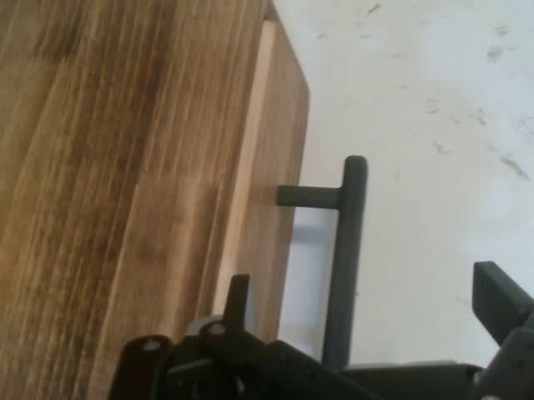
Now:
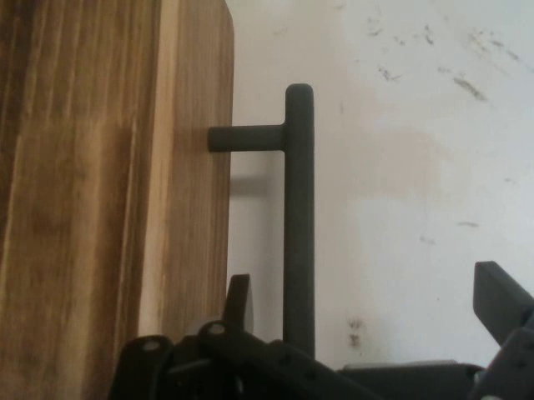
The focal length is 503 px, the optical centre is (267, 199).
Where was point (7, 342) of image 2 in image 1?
[111, 340]
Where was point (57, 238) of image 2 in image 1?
[156, 265]
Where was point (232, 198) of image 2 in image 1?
[292, 245]
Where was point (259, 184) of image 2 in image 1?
[318, 233]
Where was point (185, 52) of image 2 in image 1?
[265, 128]
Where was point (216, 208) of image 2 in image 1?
[278, 251]
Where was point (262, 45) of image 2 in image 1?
[332, 114]
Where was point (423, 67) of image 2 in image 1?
[474, 144]
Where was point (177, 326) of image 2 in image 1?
hidden
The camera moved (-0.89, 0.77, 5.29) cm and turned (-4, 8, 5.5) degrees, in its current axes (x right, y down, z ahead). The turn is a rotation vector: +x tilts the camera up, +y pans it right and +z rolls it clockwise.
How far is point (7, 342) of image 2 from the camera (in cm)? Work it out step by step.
Match in image 1: (111, 340)
Lens distortion: small
Corrected for the turn = (111, 340) rotated by (4, -8, -5.5) degrees = (47, 327)
Shift in x = 47 − 7 = 40 px
Pixels from centre = 47 − 267 = -220 px
Depth = (focal length × move right − pixels from centre × move ahead) / shift = (503 × (-0.89) − (-220) × 5.29) / 40 = (-447.67 − (-1163.8)) / 40 = 716.13 / 40 = 17.9 cm
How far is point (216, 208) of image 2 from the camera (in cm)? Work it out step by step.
Match in image 1: (278, 251)
Lens distortion: small
Corrected for the turn = (278, 251) rotated by (4, -8, -5.5) degrees = (211, 218)
Shift in y = 218 − 208 = 10 px
Pixels from centre = 218 − 199 = 19 px
Depth = (focal length × move down − pixels from centre × move ahead) / shift = (503 × 0.77 − 19 × 5.29) / 10 = (387.31 − 100.51) / 10 = 286.8 / 10 = 28.7 cm
